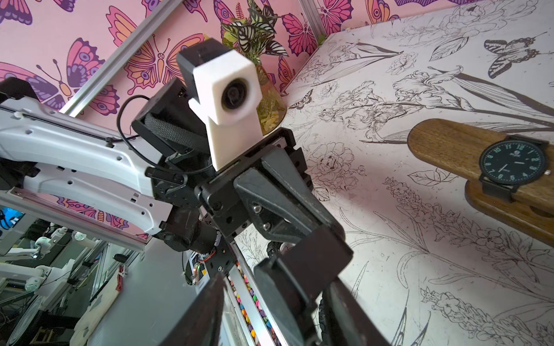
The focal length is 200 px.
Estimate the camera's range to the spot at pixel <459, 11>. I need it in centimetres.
Approx. 43.8 centimetres.
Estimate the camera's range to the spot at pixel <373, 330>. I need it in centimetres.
Approx. 6.3 centimetres.
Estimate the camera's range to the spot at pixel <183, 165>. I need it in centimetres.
Approx. 23.6 centimetres.
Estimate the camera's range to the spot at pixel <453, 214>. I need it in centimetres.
Approx. 26.5 centimetres.
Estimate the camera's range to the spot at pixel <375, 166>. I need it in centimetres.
Approx. 36.2 centimetres.
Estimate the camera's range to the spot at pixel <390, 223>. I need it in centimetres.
Approx. 30.1 centimetres.
